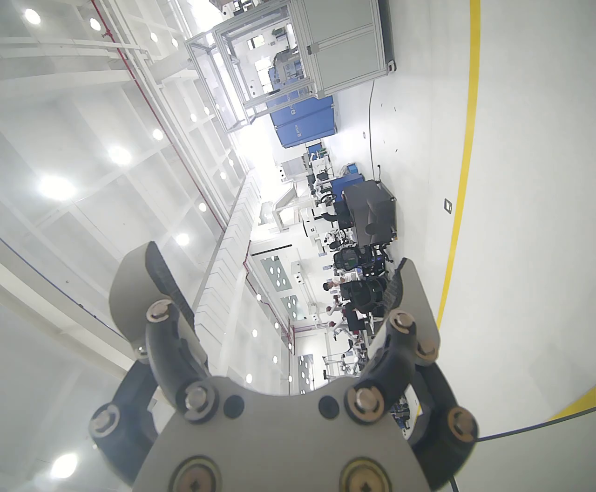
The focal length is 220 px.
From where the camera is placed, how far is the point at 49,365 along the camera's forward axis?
252.6 cm

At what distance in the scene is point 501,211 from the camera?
1096 millimetres

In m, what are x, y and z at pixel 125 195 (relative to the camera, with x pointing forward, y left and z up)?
(3.946, 2.920, 0.952)

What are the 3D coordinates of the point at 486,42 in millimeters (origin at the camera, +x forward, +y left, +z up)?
(892, -917, 943)

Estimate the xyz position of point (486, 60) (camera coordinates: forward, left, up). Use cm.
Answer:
(92.5, -93.6, 87.5)

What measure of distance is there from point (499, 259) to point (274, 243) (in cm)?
671.2

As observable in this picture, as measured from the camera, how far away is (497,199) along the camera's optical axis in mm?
1101

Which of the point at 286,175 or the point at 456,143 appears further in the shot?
the point at 286,175

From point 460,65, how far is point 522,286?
4.007 ft

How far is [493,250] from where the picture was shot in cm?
122.1

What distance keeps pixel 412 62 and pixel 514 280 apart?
167.4 cm

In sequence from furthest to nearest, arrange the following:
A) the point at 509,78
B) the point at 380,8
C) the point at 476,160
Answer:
1. the point at 380,8
2. the point at 476,160
3. the point at 509,78

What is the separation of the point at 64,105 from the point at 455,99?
5.042 m

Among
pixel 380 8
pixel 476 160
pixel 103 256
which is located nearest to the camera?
pixel 476 160

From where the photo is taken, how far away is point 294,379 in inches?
295.00

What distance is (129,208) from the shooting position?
13.073 feet

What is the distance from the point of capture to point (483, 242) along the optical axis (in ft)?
4.278

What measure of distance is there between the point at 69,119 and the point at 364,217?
4856mm

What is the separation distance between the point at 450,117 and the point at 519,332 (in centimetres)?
134.1

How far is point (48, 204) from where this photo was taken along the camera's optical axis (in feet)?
8.399

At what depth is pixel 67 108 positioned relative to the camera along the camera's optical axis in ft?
10.456

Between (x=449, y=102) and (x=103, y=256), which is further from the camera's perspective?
(x=103, y=256)

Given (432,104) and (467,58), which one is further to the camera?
(432,104)
